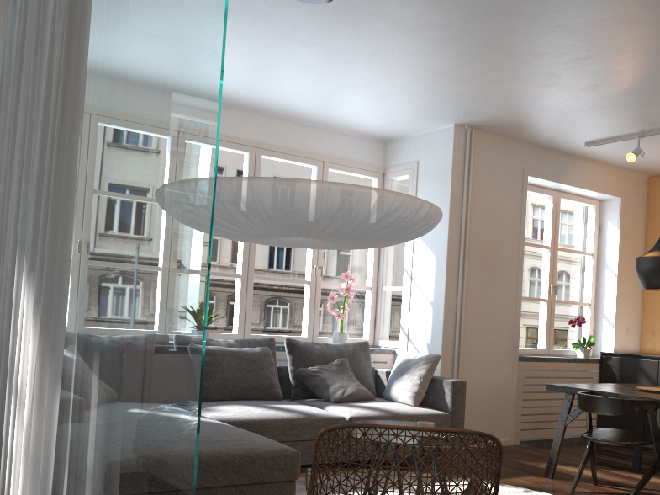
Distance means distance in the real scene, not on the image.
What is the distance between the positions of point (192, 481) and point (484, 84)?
13.5ft

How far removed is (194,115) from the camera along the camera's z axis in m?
2.17

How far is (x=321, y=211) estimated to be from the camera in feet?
10.7

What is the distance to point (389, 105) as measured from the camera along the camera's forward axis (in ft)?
19.8

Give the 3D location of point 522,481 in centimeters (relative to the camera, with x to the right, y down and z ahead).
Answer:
(135, 164, 508)

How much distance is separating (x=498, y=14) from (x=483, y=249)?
9.07ft

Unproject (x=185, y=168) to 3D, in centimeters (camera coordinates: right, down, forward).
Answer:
(-42, -23, 219)

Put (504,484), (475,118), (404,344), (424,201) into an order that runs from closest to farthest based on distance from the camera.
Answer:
(424,201) → (504,484) → (475,118) → (404,344)

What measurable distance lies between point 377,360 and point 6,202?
12.1 ft

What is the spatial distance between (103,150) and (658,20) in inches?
120

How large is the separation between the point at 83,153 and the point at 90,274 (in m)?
0.54

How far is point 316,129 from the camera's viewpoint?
6.78 m

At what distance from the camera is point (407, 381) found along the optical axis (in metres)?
5.69

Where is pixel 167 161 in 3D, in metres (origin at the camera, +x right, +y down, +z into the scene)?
(-0.50, -0.26, 2.31)

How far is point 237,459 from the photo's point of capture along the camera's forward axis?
345 centimetres

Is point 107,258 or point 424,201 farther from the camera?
point 424,201

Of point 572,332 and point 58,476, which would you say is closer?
point 58,476

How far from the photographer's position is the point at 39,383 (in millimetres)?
2792

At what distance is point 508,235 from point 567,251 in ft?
3.87

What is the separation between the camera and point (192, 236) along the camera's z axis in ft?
6.88

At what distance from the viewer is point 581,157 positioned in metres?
7.30

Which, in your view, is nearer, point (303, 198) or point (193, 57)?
point (193, 57)

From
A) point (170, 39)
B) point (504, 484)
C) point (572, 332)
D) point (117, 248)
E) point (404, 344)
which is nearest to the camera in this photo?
point (170, 39)
